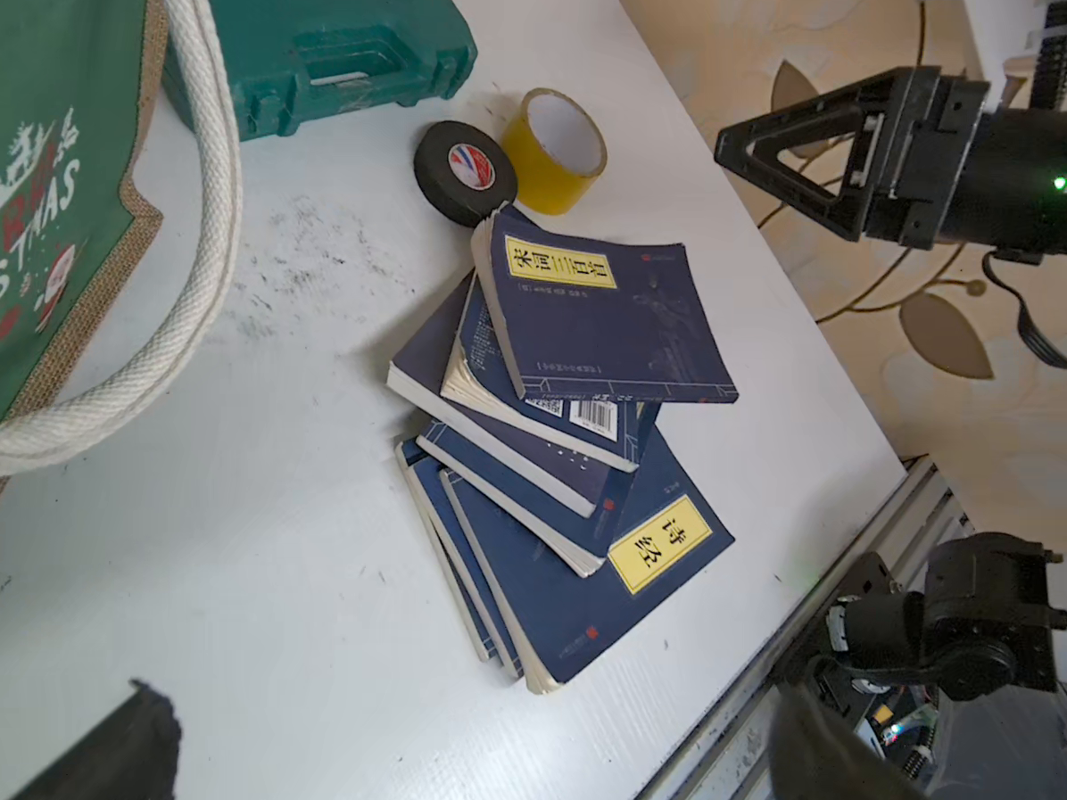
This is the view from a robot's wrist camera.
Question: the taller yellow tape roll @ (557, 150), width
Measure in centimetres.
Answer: 8.1

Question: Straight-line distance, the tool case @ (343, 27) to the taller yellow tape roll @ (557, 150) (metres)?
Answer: 0.186

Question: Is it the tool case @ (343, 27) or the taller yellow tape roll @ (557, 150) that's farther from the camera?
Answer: taller yellow tape roll

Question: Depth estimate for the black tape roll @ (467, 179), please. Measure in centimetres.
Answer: 47.5

